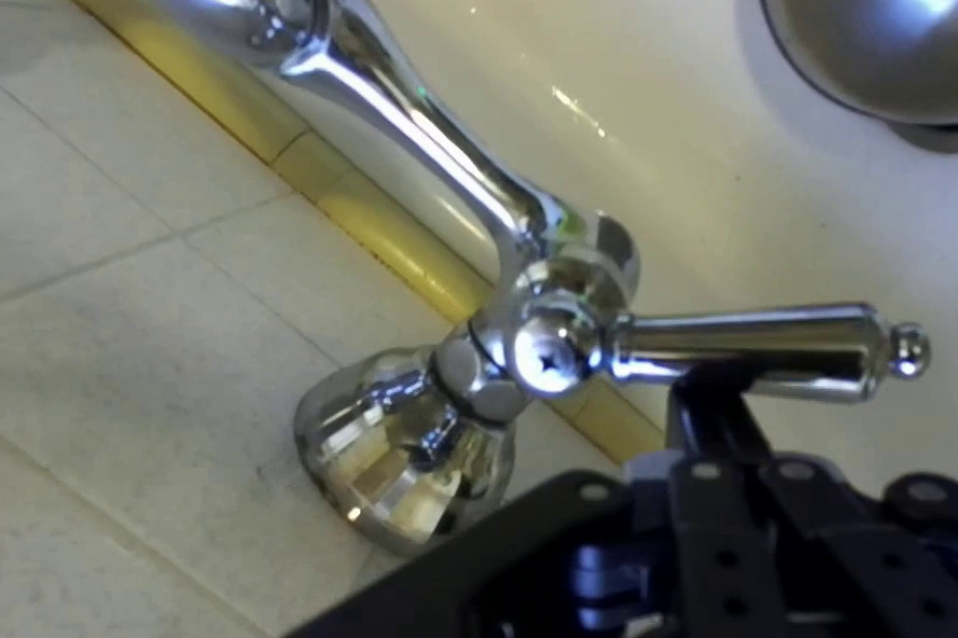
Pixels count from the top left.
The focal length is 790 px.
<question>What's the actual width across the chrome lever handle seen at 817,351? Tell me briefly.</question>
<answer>16 mm</answer>
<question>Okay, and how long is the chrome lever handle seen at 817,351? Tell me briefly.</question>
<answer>61 mm.</answer>
